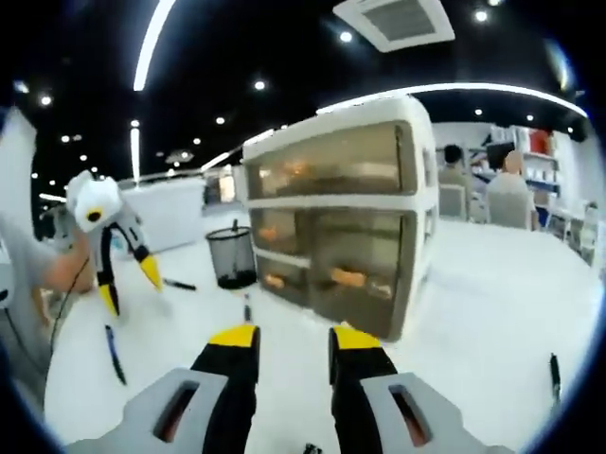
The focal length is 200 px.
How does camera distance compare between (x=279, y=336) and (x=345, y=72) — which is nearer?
(x=279, y=336)

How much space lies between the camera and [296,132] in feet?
0.61

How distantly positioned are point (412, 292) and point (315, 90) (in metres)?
3.62

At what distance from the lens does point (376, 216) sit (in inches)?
5.93

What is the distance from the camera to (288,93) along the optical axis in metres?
2.82

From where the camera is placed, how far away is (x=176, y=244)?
661 mm

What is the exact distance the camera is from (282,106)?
129.74 inches

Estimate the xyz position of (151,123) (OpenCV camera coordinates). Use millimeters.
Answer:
(-2843, -2182, 2715)

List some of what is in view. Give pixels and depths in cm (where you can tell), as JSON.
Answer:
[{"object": "drawer cabinet", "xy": [336, 223], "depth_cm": 18.1}, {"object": "black mesh pen cup", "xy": [232, 256]}]

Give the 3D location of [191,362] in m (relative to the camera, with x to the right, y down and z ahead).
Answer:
(-0.111, 0.135, 0.158)

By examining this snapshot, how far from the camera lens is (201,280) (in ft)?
1.22

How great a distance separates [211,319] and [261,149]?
23.5 cm

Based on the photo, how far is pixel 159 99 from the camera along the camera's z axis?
82.66 inches

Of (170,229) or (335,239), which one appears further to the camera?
(170,229)

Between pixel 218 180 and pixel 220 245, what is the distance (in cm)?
576.3

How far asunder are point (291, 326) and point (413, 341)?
14.2cm

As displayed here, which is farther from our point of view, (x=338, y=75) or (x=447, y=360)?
(x=338, y=75)

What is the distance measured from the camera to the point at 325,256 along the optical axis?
19.9cm
